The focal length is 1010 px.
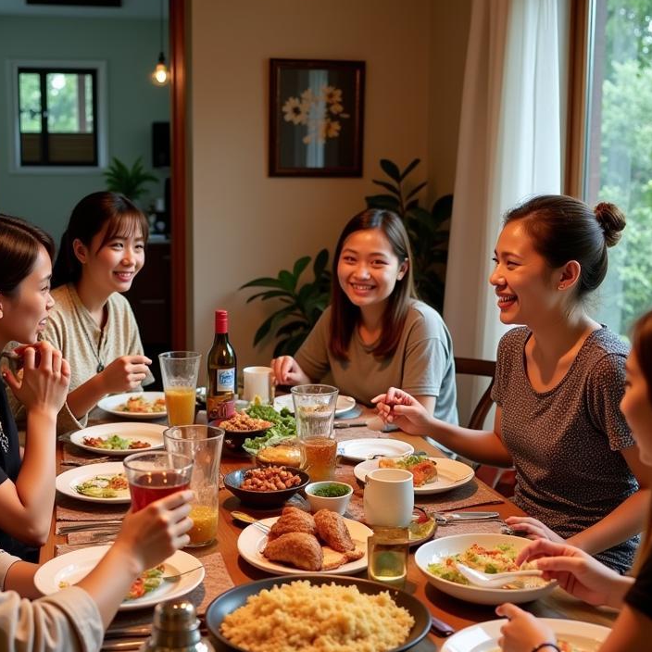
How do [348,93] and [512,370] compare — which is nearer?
[512,370]

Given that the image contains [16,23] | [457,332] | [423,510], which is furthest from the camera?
[16,23]

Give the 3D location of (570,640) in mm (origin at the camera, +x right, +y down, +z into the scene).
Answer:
(340, 436, 1394)

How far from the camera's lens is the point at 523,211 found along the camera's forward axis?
227 cm

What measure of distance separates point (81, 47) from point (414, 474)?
26.4 feet

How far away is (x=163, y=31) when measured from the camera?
929cm

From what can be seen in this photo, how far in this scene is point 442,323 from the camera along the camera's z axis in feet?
10.3

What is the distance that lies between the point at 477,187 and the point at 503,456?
2.07 m

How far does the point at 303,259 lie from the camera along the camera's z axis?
16.2ft

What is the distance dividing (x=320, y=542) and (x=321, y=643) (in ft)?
1.44

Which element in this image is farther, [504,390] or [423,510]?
[504,390]

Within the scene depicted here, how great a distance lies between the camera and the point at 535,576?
1.55 meters

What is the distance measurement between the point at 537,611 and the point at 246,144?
12.3 ft

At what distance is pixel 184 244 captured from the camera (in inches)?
200

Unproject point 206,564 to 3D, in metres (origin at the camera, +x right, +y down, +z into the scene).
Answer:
(-0.20, 0.40, 1.66)

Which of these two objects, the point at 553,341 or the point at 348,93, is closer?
the point at 553,341

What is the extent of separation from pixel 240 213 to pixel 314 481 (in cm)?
304

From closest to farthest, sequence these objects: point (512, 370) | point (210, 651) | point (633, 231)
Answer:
1. point (210, 651)
2. point (512, 370)
3. point (633, 231)

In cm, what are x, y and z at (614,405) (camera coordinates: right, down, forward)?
(58, 16, 204)

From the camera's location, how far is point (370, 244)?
3092 mm

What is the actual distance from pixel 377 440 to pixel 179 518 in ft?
3.64

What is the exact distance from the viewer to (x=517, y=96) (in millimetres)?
3911

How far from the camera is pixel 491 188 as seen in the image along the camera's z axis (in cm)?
402
